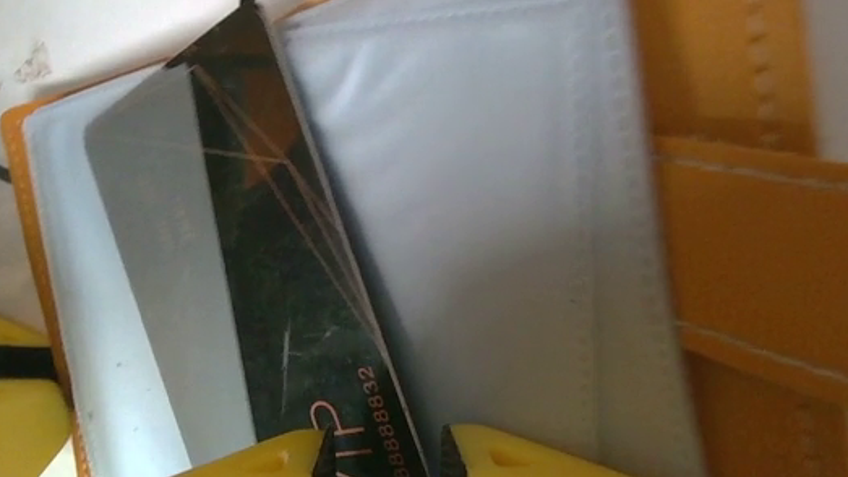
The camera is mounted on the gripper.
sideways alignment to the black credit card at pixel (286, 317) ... left 16 mm
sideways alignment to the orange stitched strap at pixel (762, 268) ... right 40 mm
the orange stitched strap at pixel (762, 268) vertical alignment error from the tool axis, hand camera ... up 37 mm
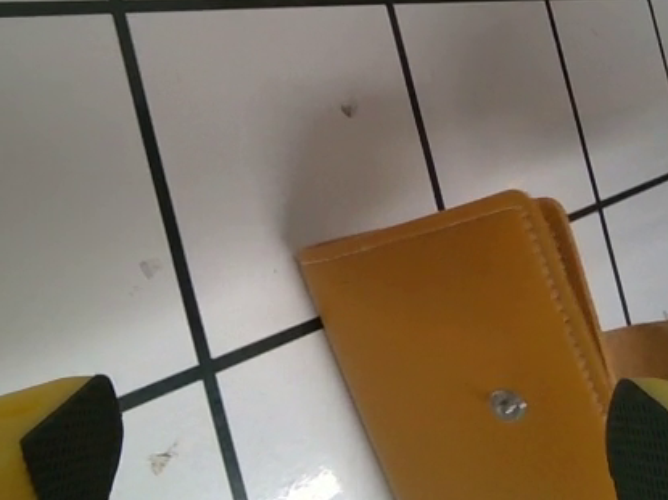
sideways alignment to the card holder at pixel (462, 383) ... right 27 mm
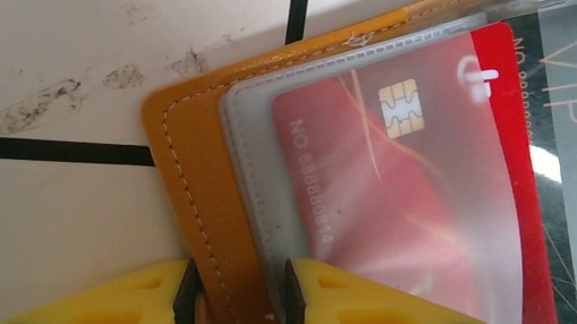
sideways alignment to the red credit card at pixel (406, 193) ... right 35 mm
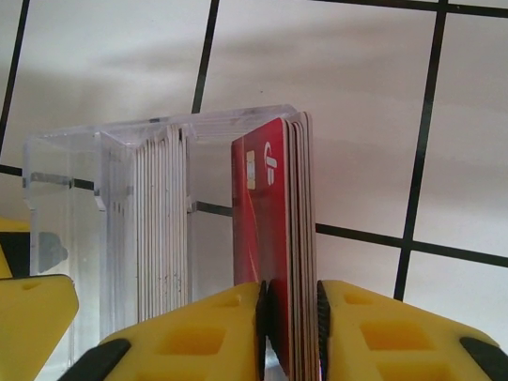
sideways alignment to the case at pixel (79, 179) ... left 100 mm
